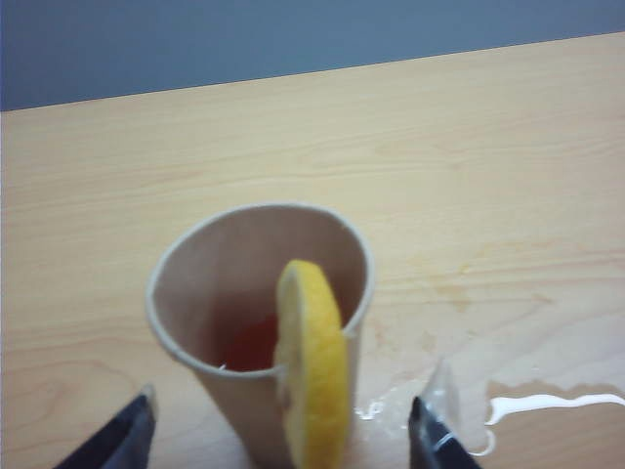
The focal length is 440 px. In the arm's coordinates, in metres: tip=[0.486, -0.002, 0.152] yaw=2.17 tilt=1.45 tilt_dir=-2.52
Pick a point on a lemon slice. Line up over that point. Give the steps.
Lemon slice: pixel (312, 366)
Where the gripper would land: (278, 415)
Error right in the picture ≈ 0.010 m
Error up in the picture ≈ 0.000 m
Picture right, in the arm's axes = (cos(yaw), sin(yaw)) = (cos(2.17), sin(2.17)) = (-0.564, 0.826)
Picture up, in the arm's axes = (-sin(yaw), cos(yaw)) = (-0.826, -0.564)
Move = error right × picture right + error up × picture up = 0.010 × (-0.564, 0.826) + 0.000 × (-0.826, -0.564) = (-0.006, 0.008) m
New position = tip + move = (0.486, -0.002) + (-0.006, 0.008) = (0.480, 0.006) m
Distance to move = √((-0.006)² + 0.008²) = 0.010 m
Lined up to begin with (within 0.02 m)? 0.010 < 0.02, so yes
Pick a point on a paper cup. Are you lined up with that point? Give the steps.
Paper cup: pixel (210, 294)
Where the gripper would land: (278, 415)
Error right in the picture ≈ -0.038 m
Error up in the picture ≈ 0.070 m
Picture right, in the arm's axes = (cos(yaw), sin(yaw)) = (cos(2.17), sin(2.17)) = (-0.564, 0.826)
Picture up, in the arm's axes = (-sin(yaw), cos(yaw)) = (-0.826, -0.564)
Move = error right × picture right + error up × picture up = -0.038 × (-0.564, 0.826) + 0.070 × (-0.826, -0.564) = (-0.036, -0.071) m
New position = tip + move = (0.486, -0.002) + (-0.036, -0.071) = (0.450, -0.073) m
Distance to move = √((-0.036)² + (-0.071)²) = 0.080 m
Lined up (within 0.02 m)? 0.080 ≥ 0.02, so no
